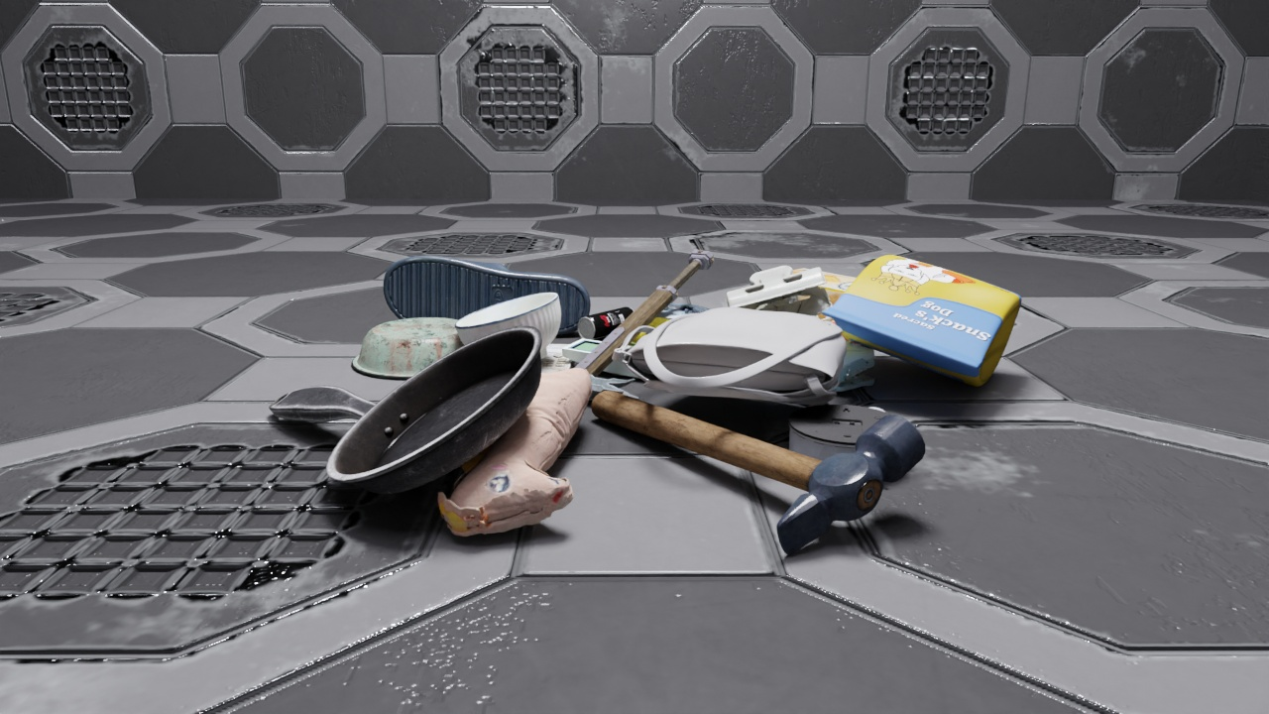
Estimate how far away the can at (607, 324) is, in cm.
116.5
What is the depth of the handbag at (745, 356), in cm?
81.1
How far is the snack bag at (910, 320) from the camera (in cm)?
94.0
